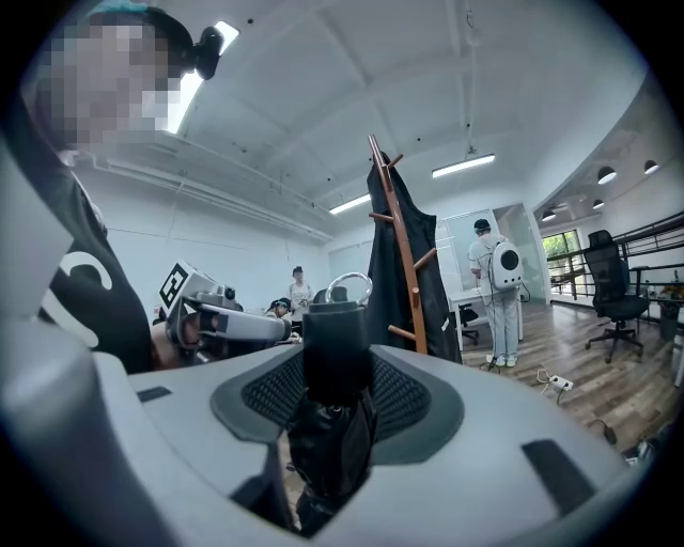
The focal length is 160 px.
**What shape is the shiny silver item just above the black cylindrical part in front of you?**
It is shaped like a ring.

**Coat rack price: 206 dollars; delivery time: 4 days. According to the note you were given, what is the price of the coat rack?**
The coat rack costs 206 dollars.

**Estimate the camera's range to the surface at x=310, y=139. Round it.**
~8 feet

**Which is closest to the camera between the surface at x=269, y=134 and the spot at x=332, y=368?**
The spot at x=332, y=368

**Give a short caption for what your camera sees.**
Fisheye view of people in a bright office

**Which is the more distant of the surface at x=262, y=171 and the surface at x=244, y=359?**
The surface at x=262, y=171

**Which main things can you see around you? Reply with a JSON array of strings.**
["coat rack", "black garment", "people", "white backpack", "office chair", "power strip", "ceiling lights", "silver ring"]

